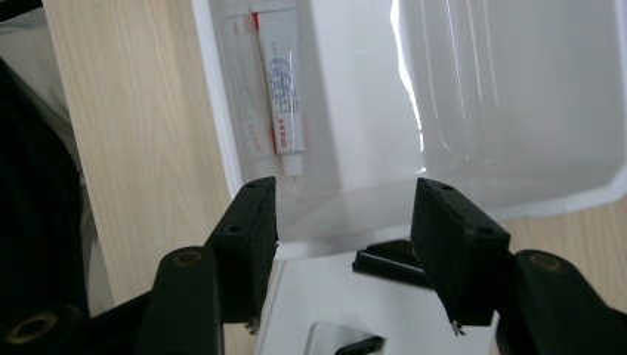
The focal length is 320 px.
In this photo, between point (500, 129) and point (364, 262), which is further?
point (500, 129)

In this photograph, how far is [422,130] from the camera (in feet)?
0.870

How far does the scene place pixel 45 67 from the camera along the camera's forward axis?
32.7 centimetres

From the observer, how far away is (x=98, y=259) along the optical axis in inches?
13.58

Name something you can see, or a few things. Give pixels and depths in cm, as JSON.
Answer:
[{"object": "white tube", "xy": [277, 89], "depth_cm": 25.1}]

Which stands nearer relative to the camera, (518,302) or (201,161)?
(518,302)

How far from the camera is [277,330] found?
251 millimetres

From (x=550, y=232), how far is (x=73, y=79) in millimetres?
418

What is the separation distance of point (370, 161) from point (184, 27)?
7.31 inches

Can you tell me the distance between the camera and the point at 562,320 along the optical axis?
5.1 cm

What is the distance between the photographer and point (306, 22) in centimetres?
25.7

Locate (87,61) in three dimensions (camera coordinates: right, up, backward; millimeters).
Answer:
(-182, 94, -258)

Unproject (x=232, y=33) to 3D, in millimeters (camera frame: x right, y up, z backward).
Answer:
(-64, 116, -258)

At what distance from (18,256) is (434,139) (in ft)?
1.257

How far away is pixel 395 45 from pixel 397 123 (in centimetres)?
6.3

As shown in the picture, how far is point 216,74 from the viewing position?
0.120m

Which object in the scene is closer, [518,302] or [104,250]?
[518,302]

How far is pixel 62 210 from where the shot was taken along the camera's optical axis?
0.325m
